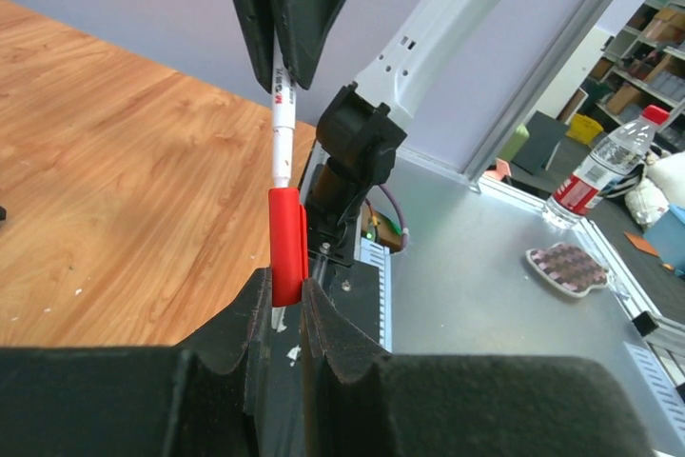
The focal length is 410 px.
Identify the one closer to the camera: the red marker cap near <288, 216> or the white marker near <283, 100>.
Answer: red marker cap
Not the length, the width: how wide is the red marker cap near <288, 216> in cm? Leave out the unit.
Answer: 1.3
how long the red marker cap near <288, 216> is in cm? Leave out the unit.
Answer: 4.0
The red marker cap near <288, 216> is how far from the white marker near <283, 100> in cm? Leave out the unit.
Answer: 5.6
